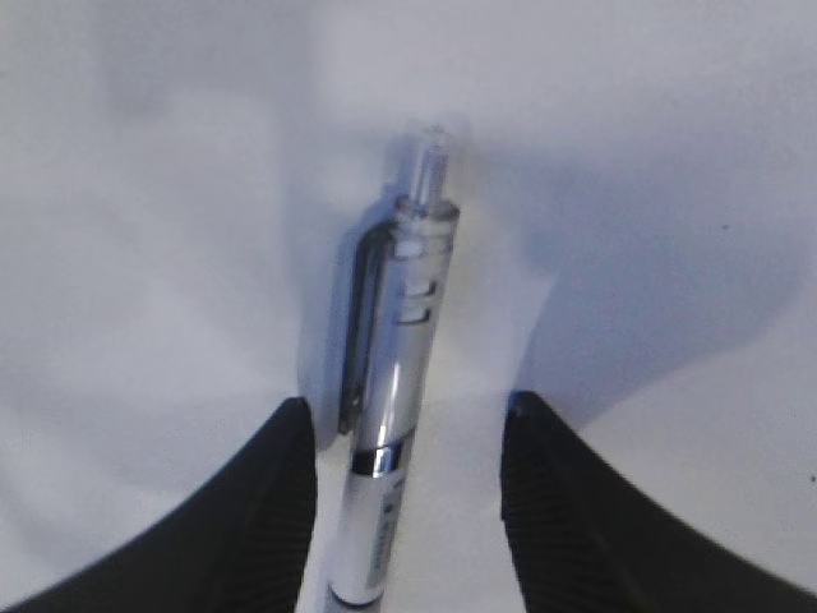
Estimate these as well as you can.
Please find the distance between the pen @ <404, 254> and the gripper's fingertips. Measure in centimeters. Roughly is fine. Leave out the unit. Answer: 4
